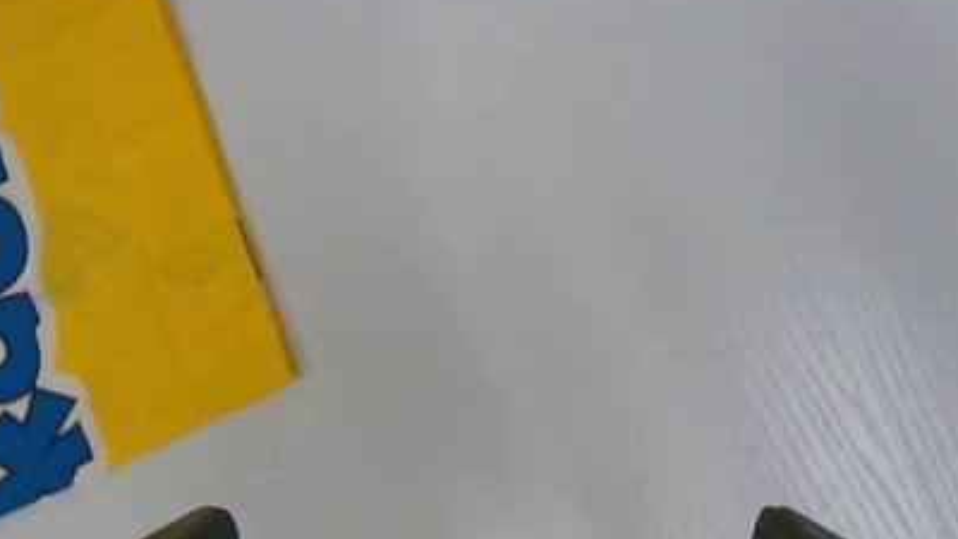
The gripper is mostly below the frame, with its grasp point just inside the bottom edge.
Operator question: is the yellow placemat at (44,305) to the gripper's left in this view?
yep
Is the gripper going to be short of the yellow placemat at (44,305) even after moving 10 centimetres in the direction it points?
yep
